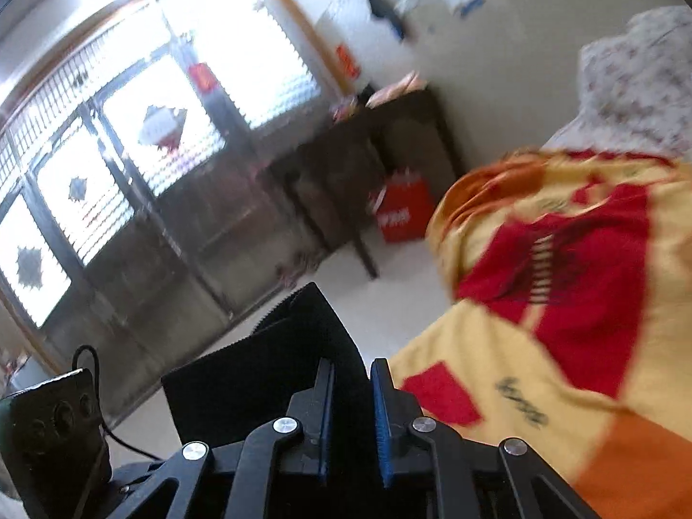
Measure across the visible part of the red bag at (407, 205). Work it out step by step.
True span ~ 36.3 cm
Opposite edges: (372, 213), (433, 200)
Span in the image = sqrt((433 - 372)**2 + (213 - 200)**2) = 62 px
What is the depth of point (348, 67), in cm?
170.7
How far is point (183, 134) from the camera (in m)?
1.64
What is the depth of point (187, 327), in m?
2.08
